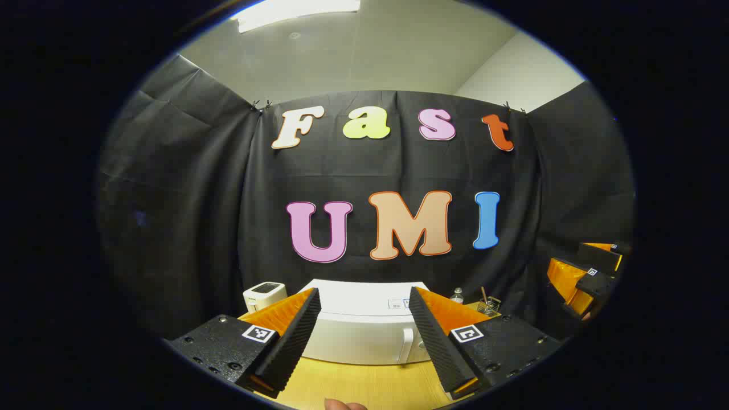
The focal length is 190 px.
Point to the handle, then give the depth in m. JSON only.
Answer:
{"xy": [405, 344], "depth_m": 0.288}

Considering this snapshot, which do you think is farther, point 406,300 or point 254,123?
point 254,123

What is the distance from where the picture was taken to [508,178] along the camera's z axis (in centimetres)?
70.2

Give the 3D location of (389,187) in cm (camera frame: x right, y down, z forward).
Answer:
(10.2, -10.0, 73.6)

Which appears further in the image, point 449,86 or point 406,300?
point 449,86

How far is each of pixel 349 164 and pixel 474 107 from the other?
851 millimetres

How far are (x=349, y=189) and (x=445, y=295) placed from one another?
0.69 meters

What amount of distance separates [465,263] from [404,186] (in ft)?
1.53

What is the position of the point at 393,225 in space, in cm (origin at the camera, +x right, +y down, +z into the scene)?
(11.1, 7.4, 70.3)

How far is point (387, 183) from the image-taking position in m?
0.74

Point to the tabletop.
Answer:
(364,384)

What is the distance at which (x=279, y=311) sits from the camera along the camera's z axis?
96 millimetres

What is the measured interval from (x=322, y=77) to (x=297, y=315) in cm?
213.4

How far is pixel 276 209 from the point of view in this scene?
756mm

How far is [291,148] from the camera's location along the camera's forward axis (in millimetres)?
792

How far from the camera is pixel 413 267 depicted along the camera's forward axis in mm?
685

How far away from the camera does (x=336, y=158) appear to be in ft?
2.52

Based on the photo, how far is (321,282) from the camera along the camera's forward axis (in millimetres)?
556

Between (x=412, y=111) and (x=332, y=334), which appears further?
(x=412, y=111)
